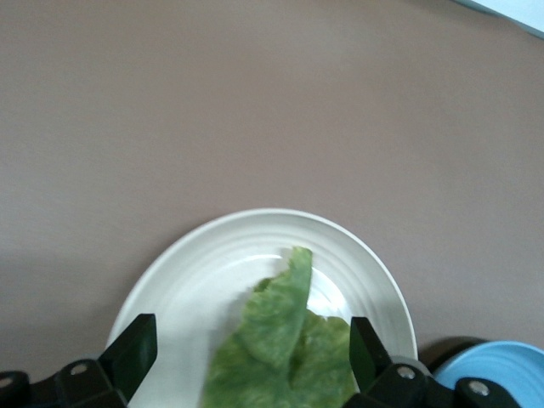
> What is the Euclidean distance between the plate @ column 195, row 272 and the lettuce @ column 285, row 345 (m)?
~0.070 metres.
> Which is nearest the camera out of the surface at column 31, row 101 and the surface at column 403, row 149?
The surface at column 31, row 101.
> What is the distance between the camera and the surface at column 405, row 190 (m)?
~0.276 metres.
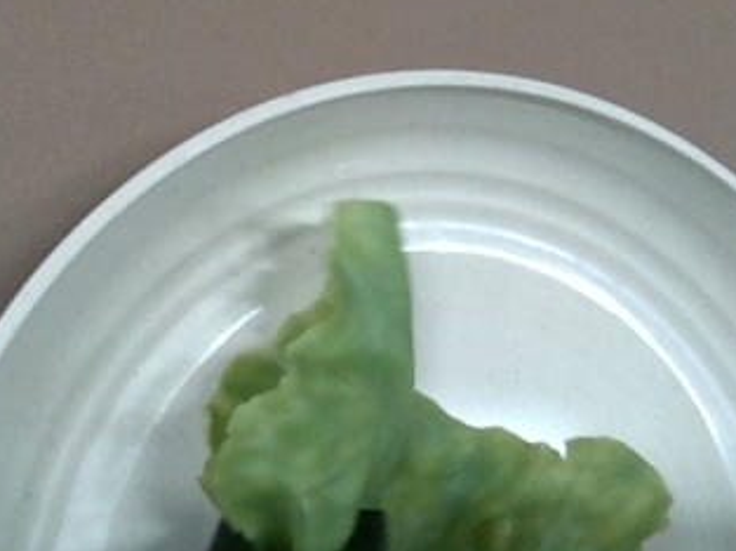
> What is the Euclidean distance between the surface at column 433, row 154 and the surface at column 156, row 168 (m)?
~0.055 metres.
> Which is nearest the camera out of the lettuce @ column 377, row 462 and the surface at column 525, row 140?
The lettuce @ column 377, row 462.
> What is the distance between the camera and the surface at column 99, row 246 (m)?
~0.154 metres.
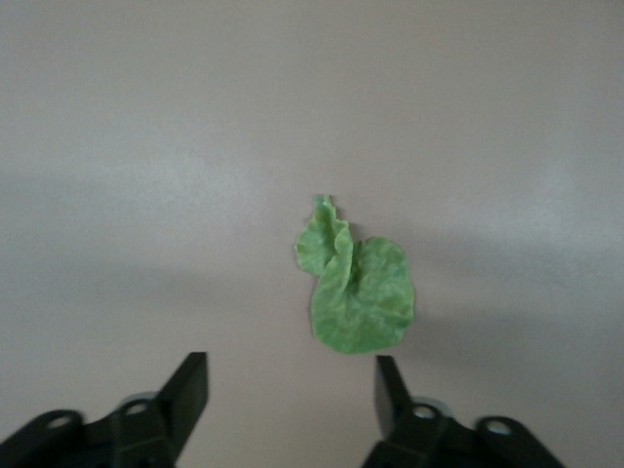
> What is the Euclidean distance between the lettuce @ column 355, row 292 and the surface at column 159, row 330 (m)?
~0.182 metres.
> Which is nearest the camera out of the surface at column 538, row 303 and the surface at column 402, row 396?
The surface at column 402, row 396.
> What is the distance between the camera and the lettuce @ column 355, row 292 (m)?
~0.333 metres.
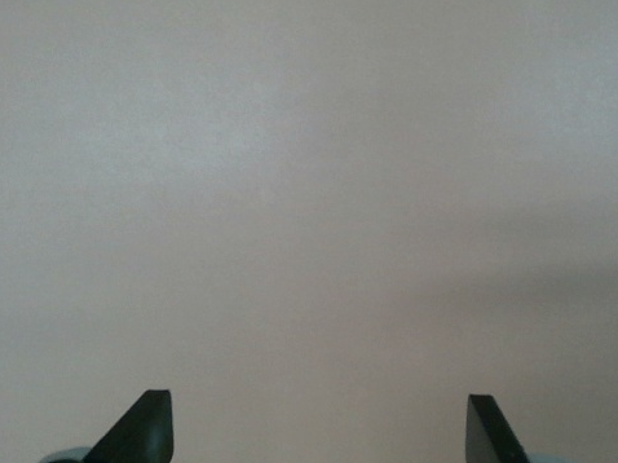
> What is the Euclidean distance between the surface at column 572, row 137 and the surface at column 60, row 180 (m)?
~0.636 metres.
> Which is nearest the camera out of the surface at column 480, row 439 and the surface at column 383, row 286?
The surface at column 480, row 439.
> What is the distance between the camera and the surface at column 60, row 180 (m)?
~0.651 metres.
